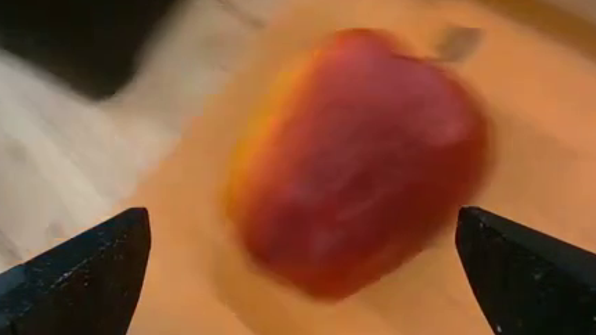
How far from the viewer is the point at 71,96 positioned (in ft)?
0.802

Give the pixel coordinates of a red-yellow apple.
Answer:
[360,158]

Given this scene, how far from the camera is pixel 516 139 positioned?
177 mm

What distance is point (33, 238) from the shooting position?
232 mm

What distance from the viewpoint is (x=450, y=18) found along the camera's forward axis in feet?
0.631

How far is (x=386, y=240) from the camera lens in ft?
0.482

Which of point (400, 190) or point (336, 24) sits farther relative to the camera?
point (336, 24)

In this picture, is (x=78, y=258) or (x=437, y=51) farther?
(x=437, y=51)

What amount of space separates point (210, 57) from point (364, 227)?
12.6cm

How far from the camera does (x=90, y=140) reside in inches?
9.23

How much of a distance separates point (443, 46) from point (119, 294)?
0.161 m

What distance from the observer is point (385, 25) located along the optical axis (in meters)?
0.199

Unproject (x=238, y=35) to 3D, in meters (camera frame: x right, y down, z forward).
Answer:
(-0.030, -0.066, 0.221)

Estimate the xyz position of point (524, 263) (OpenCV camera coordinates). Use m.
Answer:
(0.042, 0.018, 0.087)

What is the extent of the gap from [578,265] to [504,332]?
0.079ft

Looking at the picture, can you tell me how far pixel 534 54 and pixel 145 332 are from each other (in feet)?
0.667

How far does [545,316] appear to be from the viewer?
0.083 meters

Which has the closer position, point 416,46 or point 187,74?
point 416,46
